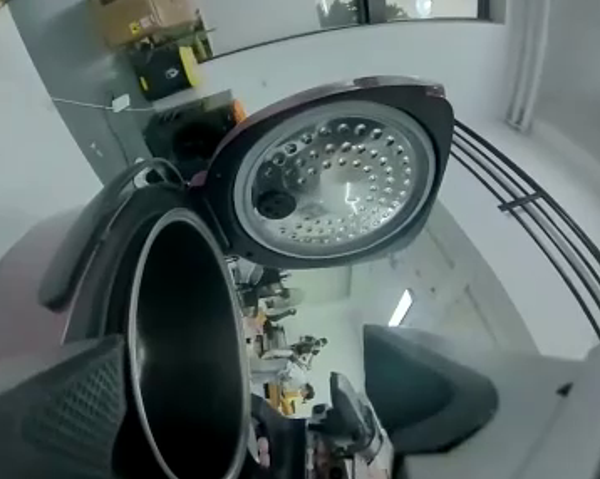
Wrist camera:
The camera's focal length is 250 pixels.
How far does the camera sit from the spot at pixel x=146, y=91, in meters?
1.862 m or so.
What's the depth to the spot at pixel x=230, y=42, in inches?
It's 86.3 in away.
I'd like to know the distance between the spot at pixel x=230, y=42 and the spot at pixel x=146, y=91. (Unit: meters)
About 1.104 m apart.
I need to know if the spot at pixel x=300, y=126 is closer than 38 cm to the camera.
yes
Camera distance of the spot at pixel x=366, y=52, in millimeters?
Depth: 2421 mm.
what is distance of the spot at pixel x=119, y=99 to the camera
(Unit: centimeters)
Roughly 140.2 cm from the viewpoint.
